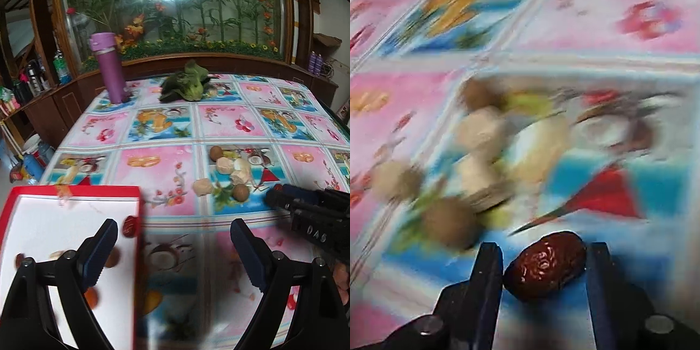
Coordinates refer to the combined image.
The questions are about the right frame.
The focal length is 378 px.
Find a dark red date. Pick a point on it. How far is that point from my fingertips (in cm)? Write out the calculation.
Where the fingertips would meet: at (546, 259), depth ≈ 12.9 cm
Dark red date: at (544, 266), depth ≈ 11.4 cm
Ahead = object depth - fingertip depth = 11.4 - 12.9 = -1.5 cm
Right of the fingertips ≈ -0.1 cm
Down from the fingertips ≈ -0.2 cm
Total distance = √(ahead² + right² + down²) = √((-1.5)² + (-0.1)² + (-0.2)²) = 1.5 cm
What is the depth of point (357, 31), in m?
0.36
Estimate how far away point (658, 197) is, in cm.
14.5
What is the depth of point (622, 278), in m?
0.10
